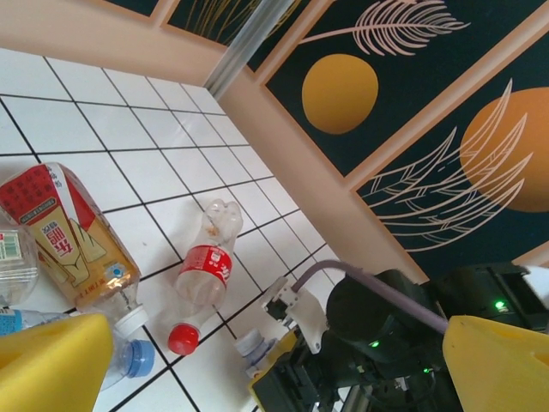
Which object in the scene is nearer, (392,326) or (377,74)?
(392,326)

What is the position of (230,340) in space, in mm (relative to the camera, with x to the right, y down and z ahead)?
(-54, 169, 431)

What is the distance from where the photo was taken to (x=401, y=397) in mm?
487

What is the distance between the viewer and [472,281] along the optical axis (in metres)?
0.29

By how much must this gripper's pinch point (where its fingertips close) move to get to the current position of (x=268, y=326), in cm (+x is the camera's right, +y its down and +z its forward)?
(-0.7, 13.8, 39.9)

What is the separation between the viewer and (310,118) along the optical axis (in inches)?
32.09

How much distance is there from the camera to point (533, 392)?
0.210 ft

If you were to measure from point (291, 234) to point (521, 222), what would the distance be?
45.0 cm

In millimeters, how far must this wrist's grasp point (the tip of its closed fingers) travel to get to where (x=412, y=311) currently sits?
177

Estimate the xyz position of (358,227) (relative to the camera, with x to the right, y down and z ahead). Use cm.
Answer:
(20.5, 4.5, 80.6)

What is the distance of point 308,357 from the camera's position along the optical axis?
1.077 feet

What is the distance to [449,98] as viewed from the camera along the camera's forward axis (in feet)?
2.20

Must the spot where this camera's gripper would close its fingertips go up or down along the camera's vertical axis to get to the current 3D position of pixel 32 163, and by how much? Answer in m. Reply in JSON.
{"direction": "up", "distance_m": 0.087}

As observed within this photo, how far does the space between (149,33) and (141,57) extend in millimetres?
51

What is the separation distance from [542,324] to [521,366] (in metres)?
0.25

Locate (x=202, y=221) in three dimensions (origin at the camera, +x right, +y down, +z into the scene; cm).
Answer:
(-11.2, 2.2, 53.8)

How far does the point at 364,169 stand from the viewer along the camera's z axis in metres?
0.78

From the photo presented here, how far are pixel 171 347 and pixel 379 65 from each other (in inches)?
26.45

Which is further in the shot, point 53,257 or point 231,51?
point 231,51

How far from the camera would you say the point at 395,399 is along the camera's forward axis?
0.49 meters

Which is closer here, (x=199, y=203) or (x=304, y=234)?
(x=199, y=203)

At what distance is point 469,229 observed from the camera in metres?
0.70

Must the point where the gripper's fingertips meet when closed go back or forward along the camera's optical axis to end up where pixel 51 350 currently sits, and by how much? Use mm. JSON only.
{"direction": "back", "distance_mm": 23}

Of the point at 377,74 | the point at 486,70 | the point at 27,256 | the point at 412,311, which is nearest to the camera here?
the point at 412,311

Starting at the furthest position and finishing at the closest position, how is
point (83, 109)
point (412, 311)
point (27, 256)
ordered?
point (83, 109), point (27, 256), point (412, 311)

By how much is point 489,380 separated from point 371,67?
0.76m

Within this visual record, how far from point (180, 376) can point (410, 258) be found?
58.1cm
